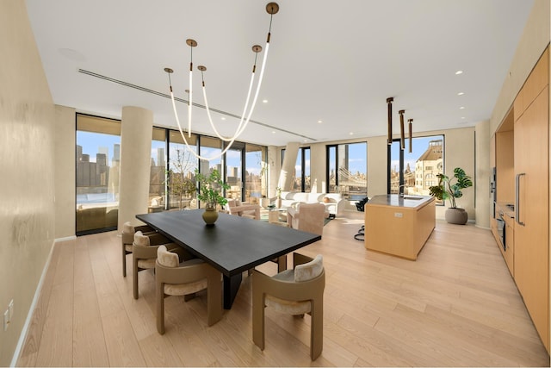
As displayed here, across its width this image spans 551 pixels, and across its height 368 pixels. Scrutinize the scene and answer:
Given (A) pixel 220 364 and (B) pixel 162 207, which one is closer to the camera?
(A) pixel 220 364

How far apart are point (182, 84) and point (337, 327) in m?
4.12

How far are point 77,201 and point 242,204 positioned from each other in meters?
4.01

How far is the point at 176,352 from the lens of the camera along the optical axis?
1.64 meters

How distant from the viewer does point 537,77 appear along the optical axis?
1.85m

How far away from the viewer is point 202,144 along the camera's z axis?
746 cm

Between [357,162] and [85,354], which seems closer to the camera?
[85,354]

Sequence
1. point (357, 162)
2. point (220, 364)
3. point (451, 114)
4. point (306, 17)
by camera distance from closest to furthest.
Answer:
point (220, 364)
point (306, 17)
point (451, 114)
point (357, 162)

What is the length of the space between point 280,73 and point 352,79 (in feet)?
3.96

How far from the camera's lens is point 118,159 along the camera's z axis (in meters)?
5.48

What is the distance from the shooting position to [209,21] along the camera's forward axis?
2.16 meters

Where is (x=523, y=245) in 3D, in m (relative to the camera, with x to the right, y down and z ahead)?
(2.61, 0.64, 2.21)

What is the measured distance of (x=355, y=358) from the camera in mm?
1602

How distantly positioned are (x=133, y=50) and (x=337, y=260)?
4.19 m

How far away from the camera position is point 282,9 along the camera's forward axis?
2008 millimetres

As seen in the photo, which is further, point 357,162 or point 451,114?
point 357,162

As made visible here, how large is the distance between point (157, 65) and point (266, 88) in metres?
1.72

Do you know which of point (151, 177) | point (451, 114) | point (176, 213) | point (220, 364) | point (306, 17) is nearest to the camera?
point (220, 364)

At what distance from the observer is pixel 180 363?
155 cm

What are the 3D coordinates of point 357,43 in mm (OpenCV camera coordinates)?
(986, -1684, 2518)

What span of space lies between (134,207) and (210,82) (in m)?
3.34

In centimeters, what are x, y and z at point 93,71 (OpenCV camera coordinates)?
(-272, -169, 314)

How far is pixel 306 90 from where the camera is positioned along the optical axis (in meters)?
3.89
